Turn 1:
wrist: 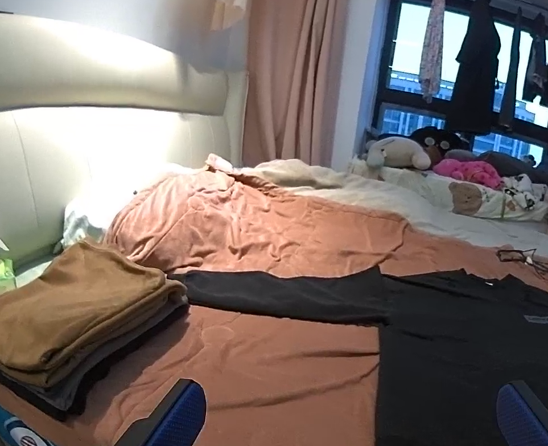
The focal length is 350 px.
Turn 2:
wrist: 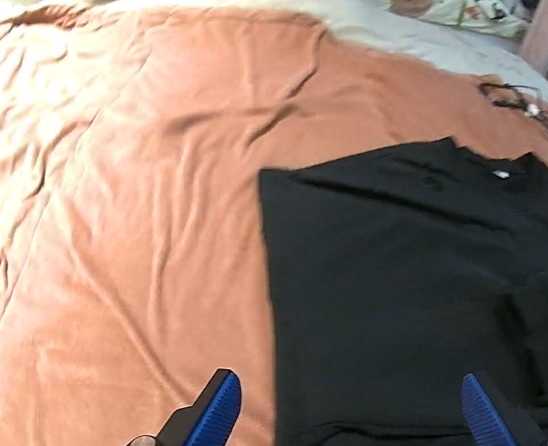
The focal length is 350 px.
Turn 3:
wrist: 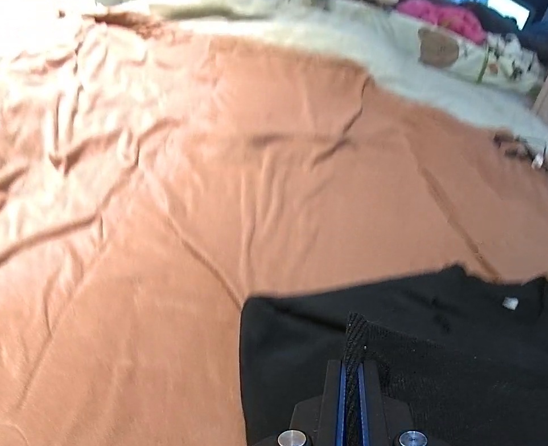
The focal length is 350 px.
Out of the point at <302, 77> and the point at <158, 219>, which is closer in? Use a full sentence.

Of the point at <158, 219> and the point at <302, 77>, the one nearer the lens is the point at <158, 219>.

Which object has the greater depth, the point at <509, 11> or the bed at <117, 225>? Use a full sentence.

Given the point at <509, 11> and the bed at <117, 225>, the farther one from the lens is the point at <509, 11>.

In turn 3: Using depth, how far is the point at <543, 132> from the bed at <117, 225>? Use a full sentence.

The distance of the point at <543, 132> from the bed at <117, 225> is about 52.1 in.

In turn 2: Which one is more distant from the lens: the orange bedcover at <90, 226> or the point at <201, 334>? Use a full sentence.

Looking at the orange bedcover at <90, 226> and the point at <201, 334>, the one further back is the orange bedcover at <90, 226>.

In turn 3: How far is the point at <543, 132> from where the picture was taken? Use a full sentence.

The point at <543, 132> appears at a camera distance of 38.0 in.

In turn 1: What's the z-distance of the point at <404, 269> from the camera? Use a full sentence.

In camera coordinates, the point at <404, 269> has a depth of 33.4 in.

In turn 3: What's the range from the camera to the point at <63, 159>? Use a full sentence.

The range from the camera to the point at <63, 159> is 15.7 in.

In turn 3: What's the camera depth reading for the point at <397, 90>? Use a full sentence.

The camera sees the point at <397, 90> at a depth of 31.1 in.

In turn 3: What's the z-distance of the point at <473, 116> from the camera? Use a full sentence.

The depth of the point at <473, 116> is 33.8 in.

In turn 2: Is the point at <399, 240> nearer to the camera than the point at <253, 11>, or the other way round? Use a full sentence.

Out of the point at <253, 11> and the point at <399, 240>, closest to the camera is the point at <399, 240>.

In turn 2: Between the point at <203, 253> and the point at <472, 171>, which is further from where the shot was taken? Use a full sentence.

Of the point at <472, 171> and the point at <203, 253>, the more remote from the camera is the point at <472, 171>.

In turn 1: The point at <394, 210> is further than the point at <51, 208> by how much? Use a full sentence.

The extra depth of the point at <394, 210> over the point at <51, 208> is 18.1 in.

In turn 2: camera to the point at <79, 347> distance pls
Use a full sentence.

Looking through the camera, the point at <79, 347> is about 8.7 in away.

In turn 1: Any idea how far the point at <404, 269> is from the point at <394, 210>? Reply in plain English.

Straight-line distance, the point at <404, 269> to the point at <394, 210>: 17.7 in.

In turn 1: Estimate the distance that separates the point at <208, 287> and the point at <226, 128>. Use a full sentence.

Measured in 3D, the distance from the point at <208, 287> to the point at <226, 128> is 52.7 in.

